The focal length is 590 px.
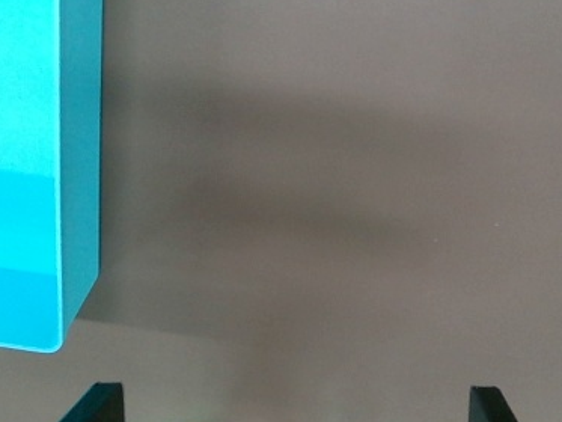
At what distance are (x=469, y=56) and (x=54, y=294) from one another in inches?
16.90

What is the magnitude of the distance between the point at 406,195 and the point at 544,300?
0.595 ft

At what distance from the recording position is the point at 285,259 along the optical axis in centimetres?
56.7

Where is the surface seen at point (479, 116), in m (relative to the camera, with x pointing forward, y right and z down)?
(0.493, 0.174, -0.082)

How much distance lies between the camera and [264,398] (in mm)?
636

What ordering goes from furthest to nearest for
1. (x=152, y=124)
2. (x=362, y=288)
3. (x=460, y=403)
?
(x=460, y=403)
(x=362, y=288)
(x=152, y=124)

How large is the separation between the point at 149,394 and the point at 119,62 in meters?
0.350

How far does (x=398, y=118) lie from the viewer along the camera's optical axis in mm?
501

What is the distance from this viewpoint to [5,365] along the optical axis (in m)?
0.646

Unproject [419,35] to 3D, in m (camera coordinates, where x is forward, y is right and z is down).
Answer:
(0.471, 0.115, -0.146)

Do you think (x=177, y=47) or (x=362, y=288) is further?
(x=362, y=288)

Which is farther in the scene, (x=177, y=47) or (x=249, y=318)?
(x=249, y=318)

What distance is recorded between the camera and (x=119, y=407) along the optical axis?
0.155m

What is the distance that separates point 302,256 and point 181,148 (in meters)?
0.151

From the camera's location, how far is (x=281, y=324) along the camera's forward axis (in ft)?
1.957

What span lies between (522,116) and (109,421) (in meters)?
0.444

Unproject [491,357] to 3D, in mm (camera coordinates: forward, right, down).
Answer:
(591, 217, 151)

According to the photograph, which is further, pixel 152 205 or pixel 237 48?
pixel 152 205

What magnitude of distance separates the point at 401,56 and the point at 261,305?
27.6cm

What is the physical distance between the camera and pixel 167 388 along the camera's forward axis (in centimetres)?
64.1

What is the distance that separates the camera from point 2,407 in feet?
2.200

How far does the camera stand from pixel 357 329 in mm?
591

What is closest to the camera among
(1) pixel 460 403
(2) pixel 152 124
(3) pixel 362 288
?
(2) pixel 152 124
